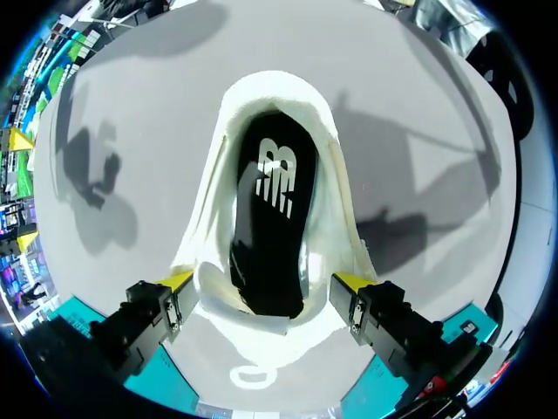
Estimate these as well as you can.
- Camera-to-point [198, 61] range in cm? Return JSON.
- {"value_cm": 15.7}
- Between point [181, 273] and point [413, 269], which is nearer the lens? Return JSON.
- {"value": "point [181, 273]"}
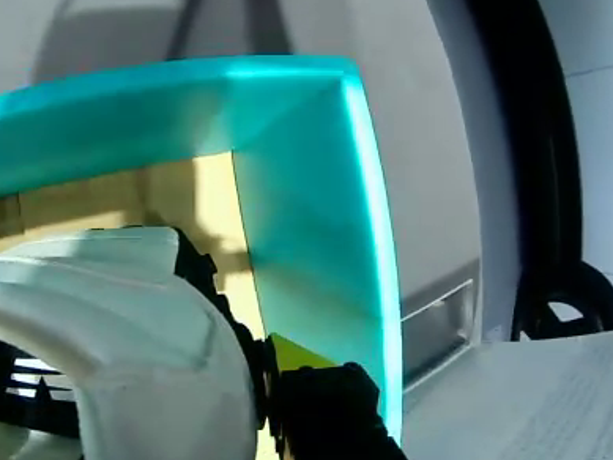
- Camera-to-point [55, 333] range in cm? Return JSON.
- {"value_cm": 6.2}
- Between point [32, 331] and point [65, 181], which is nearer the lens? Return JSON.
- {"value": "point [32, 331]"}
